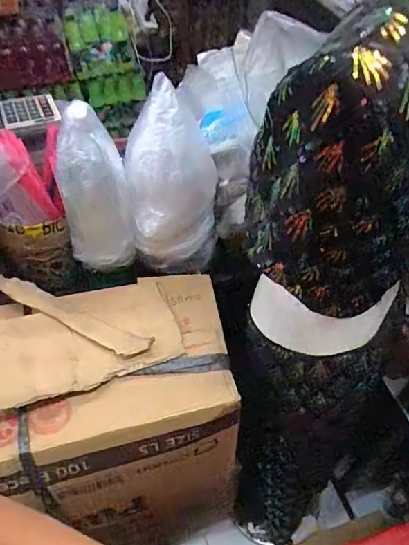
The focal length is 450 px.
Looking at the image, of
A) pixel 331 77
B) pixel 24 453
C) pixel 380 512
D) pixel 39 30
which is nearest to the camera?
pixel 331 77

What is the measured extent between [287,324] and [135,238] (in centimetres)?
27.8

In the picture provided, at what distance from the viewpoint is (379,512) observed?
118.1cm

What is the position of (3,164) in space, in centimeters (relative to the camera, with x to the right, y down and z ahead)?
(-29.3, -15.5, 66.3)

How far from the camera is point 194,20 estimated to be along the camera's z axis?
5.180ft

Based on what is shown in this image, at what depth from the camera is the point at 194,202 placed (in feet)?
2.305

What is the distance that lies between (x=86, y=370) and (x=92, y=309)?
0.353 ft

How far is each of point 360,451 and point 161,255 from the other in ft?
2.877

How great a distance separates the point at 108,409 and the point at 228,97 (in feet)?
1.786

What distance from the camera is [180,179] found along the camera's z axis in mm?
659

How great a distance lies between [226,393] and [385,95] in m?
0.411

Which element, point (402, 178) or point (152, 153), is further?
point (152, 153)

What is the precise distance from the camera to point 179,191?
66.7 centimetres

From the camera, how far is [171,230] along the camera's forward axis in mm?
728

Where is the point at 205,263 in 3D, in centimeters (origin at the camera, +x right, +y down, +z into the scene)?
(0.1, -1.6, 80.2)

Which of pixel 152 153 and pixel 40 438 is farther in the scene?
pixel 152 153

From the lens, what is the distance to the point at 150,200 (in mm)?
662

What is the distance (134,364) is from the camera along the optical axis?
2.046 feet

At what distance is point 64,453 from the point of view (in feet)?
1.865

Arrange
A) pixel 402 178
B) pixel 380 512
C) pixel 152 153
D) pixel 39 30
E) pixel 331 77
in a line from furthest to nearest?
pixel 39 30, pixel 380 512, pixel 152 153, pixel 402 178, pixel 331 77

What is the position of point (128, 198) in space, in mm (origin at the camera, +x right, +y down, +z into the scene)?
(-112, -107, 666)

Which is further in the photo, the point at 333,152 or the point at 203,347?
the point at 203,347

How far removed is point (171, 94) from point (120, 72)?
1.418 m
